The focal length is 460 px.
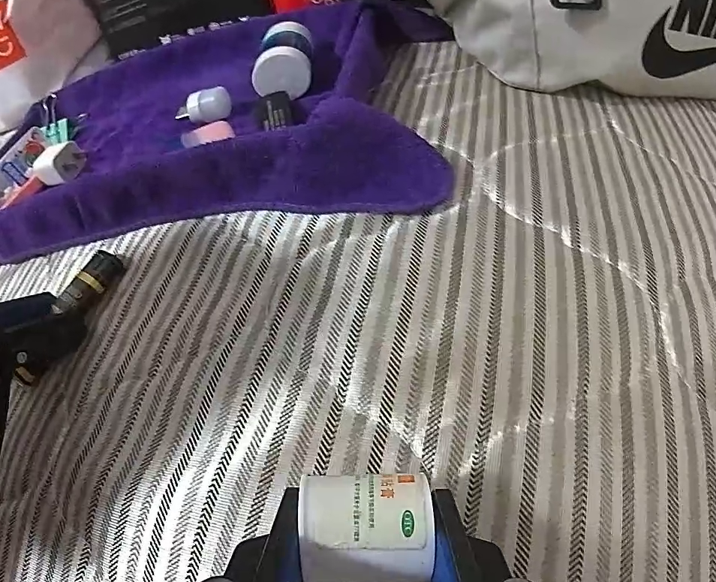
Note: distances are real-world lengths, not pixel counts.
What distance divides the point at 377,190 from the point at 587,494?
0.465 ft

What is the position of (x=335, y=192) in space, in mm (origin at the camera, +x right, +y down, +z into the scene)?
(-10, -43, 196)

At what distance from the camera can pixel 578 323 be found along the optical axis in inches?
5.95

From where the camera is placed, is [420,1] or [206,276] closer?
[206,276]

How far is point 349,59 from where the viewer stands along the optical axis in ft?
0.773

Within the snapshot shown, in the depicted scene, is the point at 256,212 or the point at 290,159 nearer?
the point at 290,159

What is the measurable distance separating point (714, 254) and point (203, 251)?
234 mm

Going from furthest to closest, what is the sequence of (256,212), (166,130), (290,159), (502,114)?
(166,130) → (502,114) → (256,212) → (290,159)

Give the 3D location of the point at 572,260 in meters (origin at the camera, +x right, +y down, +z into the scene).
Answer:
(0.084, -0.015, 0.169)

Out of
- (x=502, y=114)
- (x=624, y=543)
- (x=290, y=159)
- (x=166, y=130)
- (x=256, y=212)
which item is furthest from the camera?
(x=166, y=130)

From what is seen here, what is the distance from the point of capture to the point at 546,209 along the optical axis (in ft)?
0.617

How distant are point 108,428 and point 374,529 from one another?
0.119 metres

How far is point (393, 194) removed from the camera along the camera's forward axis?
7.63 inches

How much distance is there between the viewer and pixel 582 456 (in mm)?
122

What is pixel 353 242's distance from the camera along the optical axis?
19.1 centimetres

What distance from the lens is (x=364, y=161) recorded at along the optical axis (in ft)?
0.623

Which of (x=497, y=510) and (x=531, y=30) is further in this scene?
(x=531, y=30)

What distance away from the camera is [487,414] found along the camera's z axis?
0.448 ft

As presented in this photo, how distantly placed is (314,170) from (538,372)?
4.71 inches

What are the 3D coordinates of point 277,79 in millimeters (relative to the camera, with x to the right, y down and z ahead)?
(-49, -133, 263)

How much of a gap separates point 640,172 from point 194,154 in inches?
8.45

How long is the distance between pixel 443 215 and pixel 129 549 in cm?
17.7

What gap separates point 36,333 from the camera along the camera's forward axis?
0.541 ft
